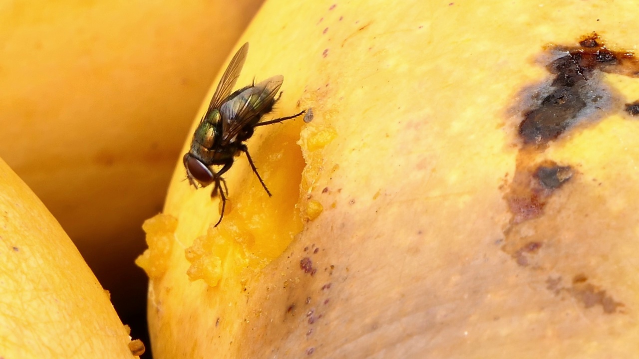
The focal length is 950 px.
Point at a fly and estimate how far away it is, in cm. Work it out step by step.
Position in the image: (230, 127)
Edges: (214, 225), (248, 43)
Size in pixels = sqrt((248 - 214)^2 + (225 - 43)^2) = 185 px
Physical size: about 1.1 cm
Distance = focal length * physical size / size in pixels = 950 * 1.1 / 185 = 5.6 cm
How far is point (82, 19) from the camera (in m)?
0.066
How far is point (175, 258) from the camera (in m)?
0.058
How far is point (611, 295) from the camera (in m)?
0.041
